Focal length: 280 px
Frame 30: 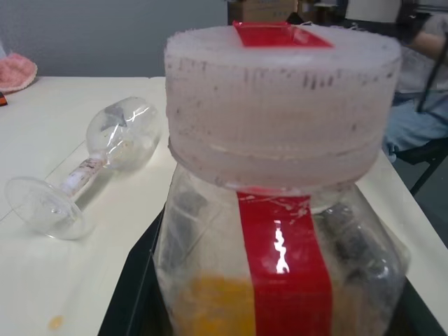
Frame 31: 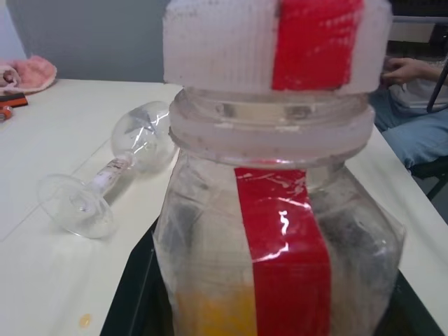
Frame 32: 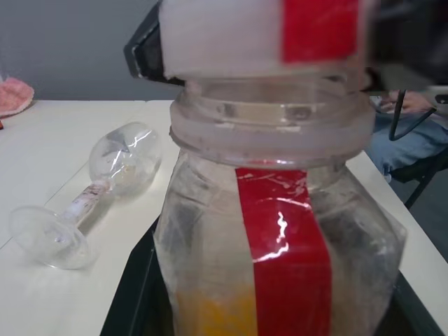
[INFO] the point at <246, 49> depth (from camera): 61 mm.
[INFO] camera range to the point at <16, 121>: 591 mm.
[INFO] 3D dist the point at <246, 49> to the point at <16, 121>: 703 mm.
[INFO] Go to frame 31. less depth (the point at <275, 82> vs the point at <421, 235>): The point at <275, 82>.
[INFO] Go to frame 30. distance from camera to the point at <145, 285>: 61 mm.
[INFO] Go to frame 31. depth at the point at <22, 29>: 756 mm.
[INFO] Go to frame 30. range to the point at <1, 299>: 207 mm.
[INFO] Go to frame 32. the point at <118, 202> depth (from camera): 324 mm.
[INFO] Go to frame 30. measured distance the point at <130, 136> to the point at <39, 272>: 170 mm.
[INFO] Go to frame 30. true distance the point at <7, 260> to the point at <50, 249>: 34 mm.
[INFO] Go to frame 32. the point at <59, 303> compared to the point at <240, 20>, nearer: The point at <240, 20>.
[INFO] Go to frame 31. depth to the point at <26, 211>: 286 mm.
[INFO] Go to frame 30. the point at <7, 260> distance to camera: 235 mm.
